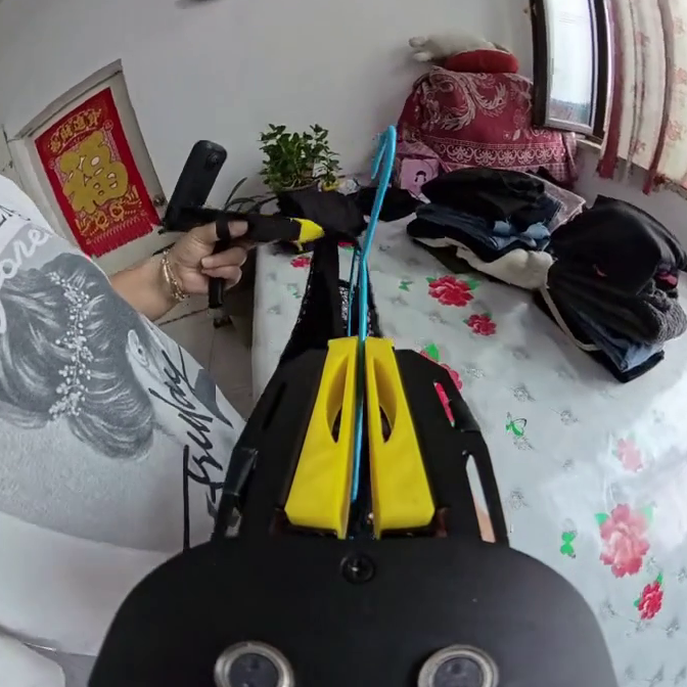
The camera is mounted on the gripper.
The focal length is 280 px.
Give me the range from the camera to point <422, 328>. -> 77.2 centimeters
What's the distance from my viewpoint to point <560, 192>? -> 85.9 centimeters
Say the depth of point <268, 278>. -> 103.6 centimeters
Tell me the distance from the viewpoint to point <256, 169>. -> 160.8 centimeters
